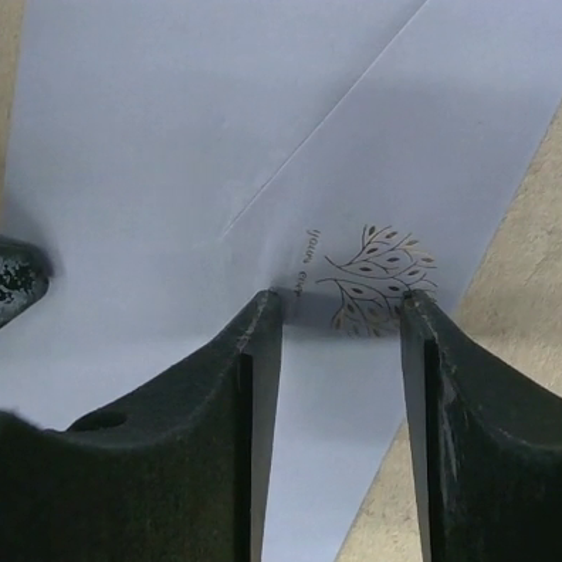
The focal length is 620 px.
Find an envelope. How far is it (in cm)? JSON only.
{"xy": [300, 56], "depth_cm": 12.9}
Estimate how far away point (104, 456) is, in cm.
5.4
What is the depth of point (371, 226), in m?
0.144
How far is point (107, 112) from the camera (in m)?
0.136
